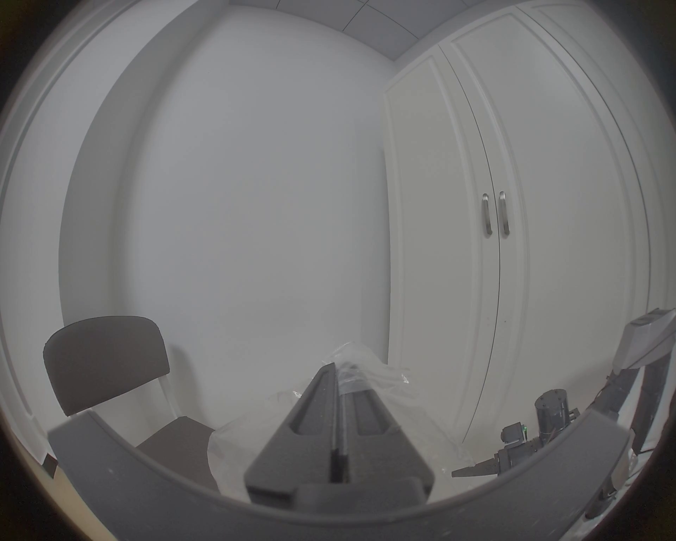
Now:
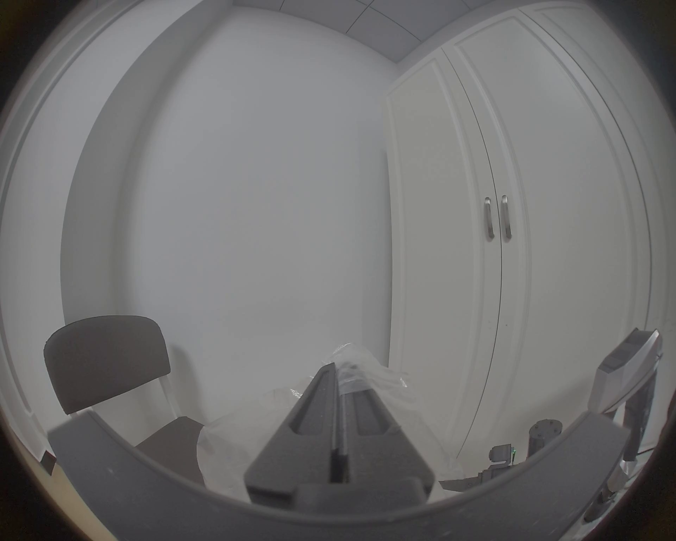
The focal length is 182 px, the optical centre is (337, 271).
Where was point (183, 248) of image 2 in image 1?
[181, 248]
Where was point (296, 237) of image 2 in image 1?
[295, 235]
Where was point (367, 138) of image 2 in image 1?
[365, 136]
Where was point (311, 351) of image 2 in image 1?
[310, 349]
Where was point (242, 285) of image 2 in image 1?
[240, 284]
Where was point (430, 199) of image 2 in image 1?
[427, 196]
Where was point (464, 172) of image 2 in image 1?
[461, 169]
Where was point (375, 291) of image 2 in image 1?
[373, 288]
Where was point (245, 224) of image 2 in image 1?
[243, 222]
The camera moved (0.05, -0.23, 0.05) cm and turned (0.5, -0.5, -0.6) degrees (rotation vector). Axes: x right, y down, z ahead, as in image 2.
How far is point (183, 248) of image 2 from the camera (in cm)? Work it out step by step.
Match in image 1: (181, 248)
Lens distortion: too large to triangulate
Estimated depth: about 52.7 cm
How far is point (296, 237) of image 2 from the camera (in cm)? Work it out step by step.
Match in image 1: (295, 235)
Lens distortion: small
Corrected for the turn = (295, 235) rotated by (-0.5, 0.5, 0.6) degrees = (297, 236)
Shift in x = 297 - 296 = 1 px, too small to triangulate
Estimated depth: about 74.1 cm
